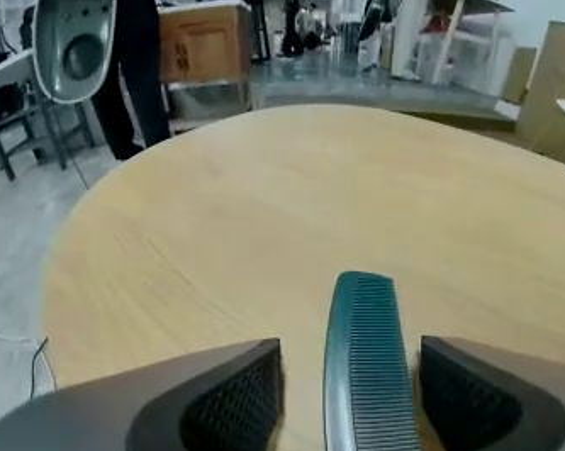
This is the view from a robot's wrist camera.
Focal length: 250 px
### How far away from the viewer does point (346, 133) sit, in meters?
Around 0.317 meters.

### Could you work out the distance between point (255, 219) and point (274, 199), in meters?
~0.027 meters

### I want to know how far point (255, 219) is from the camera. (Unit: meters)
Close to 0.188 meters.

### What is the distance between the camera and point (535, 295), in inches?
About 4.1 inches.

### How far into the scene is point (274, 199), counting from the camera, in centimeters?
20.6 centimeters from the camera.

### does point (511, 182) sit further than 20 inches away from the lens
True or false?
false

